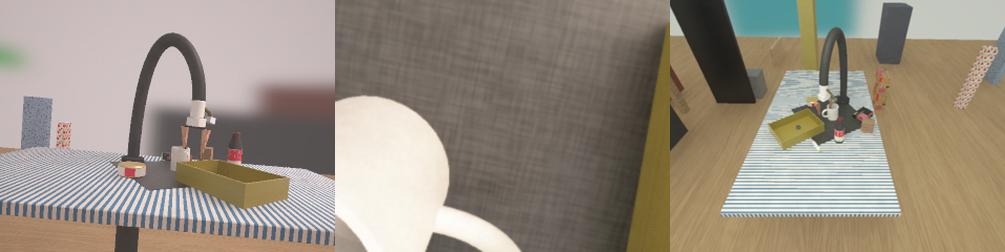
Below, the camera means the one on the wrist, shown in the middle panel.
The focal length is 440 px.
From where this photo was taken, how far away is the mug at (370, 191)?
4.5 inches

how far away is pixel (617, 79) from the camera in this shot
6.8 inches

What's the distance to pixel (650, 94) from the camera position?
6.8 inches

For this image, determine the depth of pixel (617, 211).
7.4 inches

